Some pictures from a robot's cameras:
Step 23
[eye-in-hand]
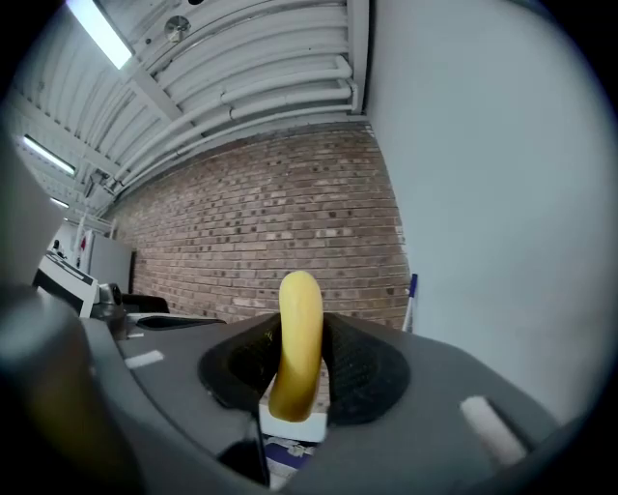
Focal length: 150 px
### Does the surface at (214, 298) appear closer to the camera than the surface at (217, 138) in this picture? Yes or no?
Yes

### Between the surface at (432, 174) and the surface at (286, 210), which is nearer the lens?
The surface at (432, 174)

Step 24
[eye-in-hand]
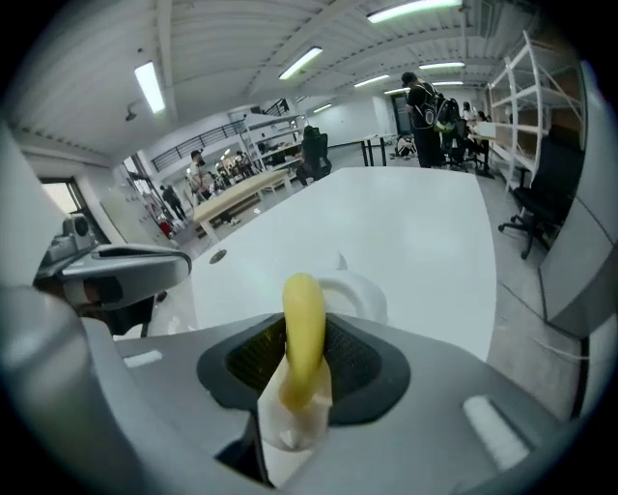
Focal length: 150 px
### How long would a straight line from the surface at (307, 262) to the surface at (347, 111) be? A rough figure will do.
~5.59m

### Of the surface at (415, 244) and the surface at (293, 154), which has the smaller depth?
The surface at (415, 244)

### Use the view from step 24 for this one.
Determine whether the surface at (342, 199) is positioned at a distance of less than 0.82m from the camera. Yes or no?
Yes

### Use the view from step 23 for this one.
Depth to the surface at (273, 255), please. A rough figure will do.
~0.82m

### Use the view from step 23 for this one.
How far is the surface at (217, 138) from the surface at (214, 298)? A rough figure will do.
~1.43m

